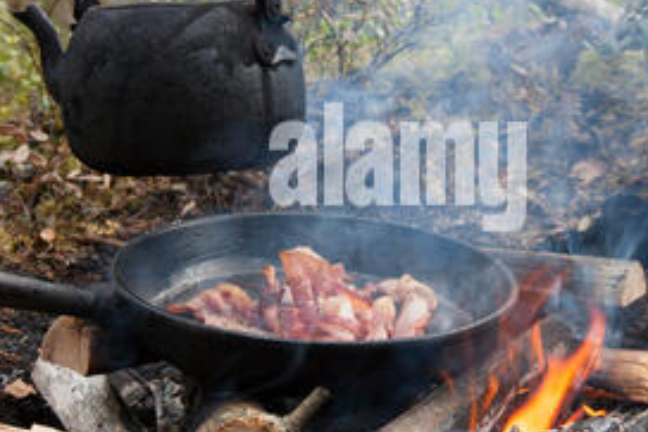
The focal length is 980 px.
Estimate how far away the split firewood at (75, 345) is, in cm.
76.1
